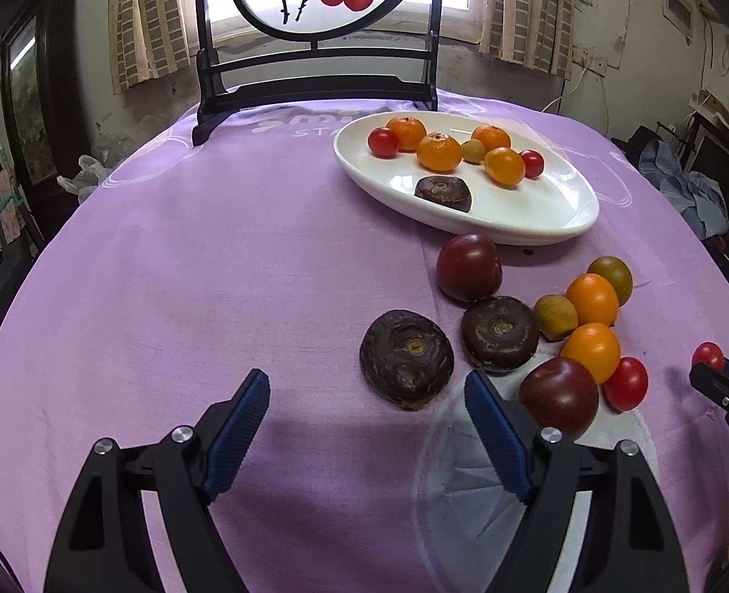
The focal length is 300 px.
Need depth of the spot at (259,429) from the camera. Report lengths in cm. 12.3 centimeters
What is the distance between the camera and the spot at (158,240) in cm? 20.2 centimeters
Can you tell if the spot at (334,75) is closer to the camera than the spot at (277,381)? no
whether the spot at (452,270) is farther from the viewer than the spot at (148,231) no
Find the distance between the spot at (443,265) and the camera. Report lengths in cm. 15.9 centimeters
Distance from the spot at (158,240) to the spot at (334,75) in cm? 34.6 centimeters
